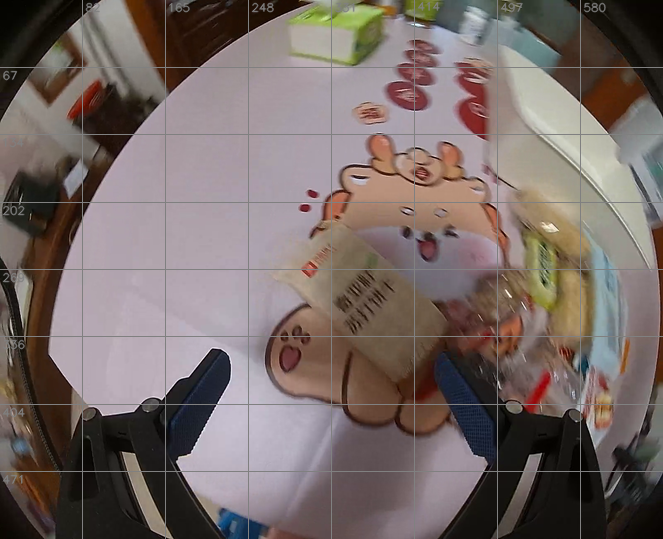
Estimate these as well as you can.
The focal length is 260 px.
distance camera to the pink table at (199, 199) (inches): 9
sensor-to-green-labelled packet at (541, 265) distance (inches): 8
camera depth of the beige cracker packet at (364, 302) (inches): 8
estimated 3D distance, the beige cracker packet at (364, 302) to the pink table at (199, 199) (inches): 8
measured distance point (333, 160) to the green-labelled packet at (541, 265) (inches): 10
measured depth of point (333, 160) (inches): 9
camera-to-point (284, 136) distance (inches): 10
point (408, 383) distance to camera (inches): 8
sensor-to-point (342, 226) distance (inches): 9
